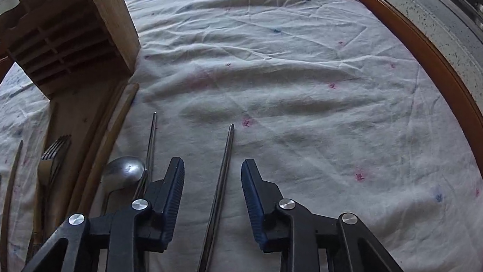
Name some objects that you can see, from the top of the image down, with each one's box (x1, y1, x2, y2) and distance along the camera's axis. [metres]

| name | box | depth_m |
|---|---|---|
| metal chopstick | [133, 112, 157, 201] | 0.142 |
| metal spoon | [101, 156, 145, 214] | 0.146 |

